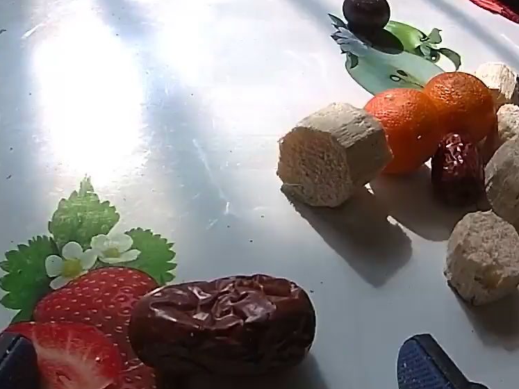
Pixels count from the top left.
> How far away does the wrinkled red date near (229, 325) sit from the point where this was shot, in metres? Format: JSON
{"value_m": 0.089}
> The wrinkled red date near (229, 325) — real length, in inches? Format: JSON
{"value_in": 1.7}
